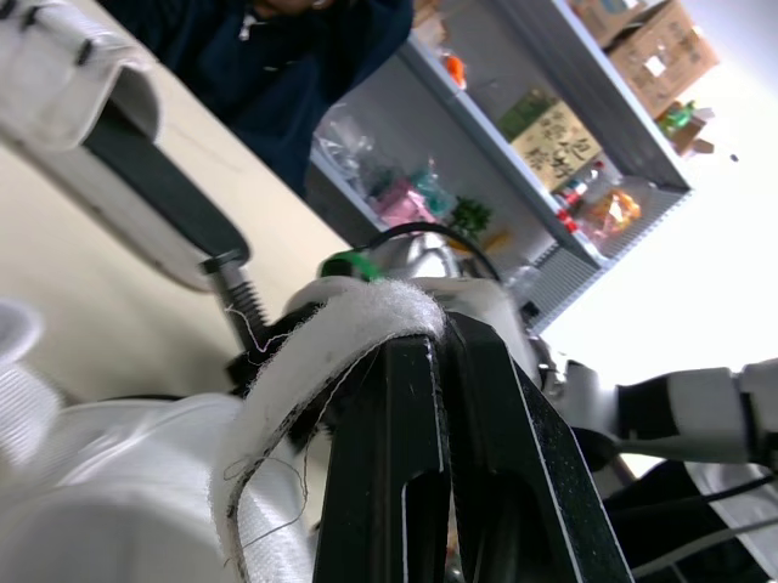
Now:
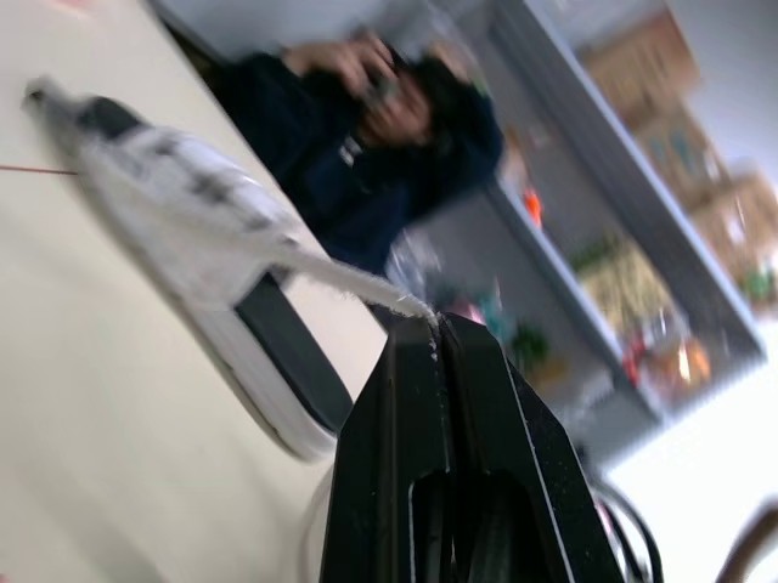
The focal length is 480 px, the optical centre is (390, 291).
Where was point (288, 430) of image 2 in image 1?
[173, 261]
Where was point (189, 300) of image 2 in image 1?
[32, 143]
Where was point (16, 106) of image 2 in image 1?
out of view
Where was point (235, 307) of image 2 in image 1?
[84, 143]
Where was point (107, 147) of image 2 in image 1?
out of view
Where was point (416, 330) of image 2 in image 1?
on the gripper
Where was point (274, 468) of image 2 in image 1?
[162, 295]
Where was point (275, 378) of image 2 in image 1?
[146, 212]
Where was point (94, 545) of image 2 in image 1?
out of view
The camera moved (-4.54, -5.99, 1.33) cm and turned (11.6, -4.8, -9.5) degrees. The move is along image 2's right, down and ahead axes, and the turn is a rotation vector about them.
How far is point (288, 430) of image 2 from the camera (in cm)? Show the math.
In image 1: (173, 261)
Lens distortion: small
Corrected for the turn = (173, 261) rotated by (-11.6, 4.8, 9.5) degrees = (219, 326)
Disparity in y = 326 - 430 = -104 px
Pixels from centre = 326 - 291 = 35 px
Depth = (focal length * move down - pixels from centre * move ahead) / disparity = (480 * (-5.99) - 35 * 1.33) / (-104) = (-2875.2 - 46.55) / (-104) = -2921.75 / (-104) = 28.1 cm
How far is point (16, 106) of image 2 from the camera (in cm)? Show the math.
In image 1: out of view, so can't triangulate
Estimated depth ~ 26.7 cm
